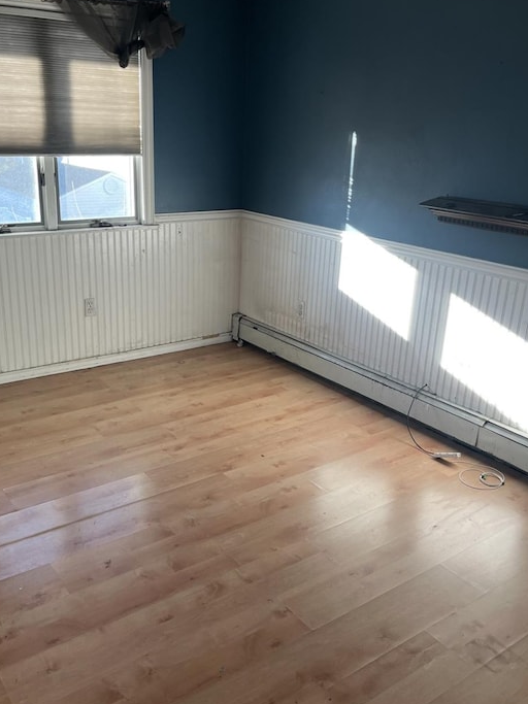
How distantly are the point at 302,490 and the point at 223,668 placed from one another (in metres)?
1.09

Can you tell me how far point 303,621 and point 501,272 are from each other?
190cm

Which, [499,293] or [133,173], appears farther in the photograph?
[133,173]

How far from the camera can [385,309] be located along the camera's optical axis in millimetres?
3838

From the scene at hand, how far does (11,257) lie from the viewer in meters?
3.85

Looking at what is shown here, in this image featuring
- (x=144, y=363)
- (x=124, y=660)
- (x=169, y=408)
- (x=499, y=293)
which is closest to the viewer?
(x=124, y=660)

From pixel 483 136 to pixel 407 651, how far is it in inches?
92.6

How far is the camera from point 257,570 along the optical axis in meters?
2.48

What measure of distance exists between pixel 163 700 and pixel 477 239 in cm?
250

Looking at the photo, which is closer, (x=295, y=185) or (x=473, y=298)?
(x=473, y=298)

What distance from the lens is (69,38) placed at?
12.2 feet

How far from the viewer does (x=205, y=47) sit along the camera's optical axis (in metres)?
4.30

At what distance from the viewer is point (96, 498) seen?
289cm

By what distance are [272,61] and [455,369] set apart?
2.39 meters

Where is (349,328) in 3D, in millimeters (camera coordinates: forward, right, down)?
(4125, 537, -150)

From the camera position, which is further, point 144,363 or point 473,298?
point 144,363

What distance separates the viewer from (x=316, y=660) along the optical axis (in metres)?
2.09

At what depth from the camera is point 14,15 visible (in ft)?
11.5

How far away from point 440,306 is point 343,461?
0.99 metres

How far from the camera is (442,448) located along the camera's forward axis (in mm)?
3493

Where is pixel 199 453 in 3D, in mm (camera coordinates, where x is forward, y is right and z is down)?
(3322, -332, 519)

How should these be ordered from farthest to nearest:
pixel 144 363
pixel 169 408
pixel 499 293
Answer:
1. pixel 144 363
2. pixel 169 408
3. pixel 499 293

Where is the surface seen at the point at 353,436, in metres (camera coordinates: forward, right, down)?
(3.58, 0.49, 0.47)
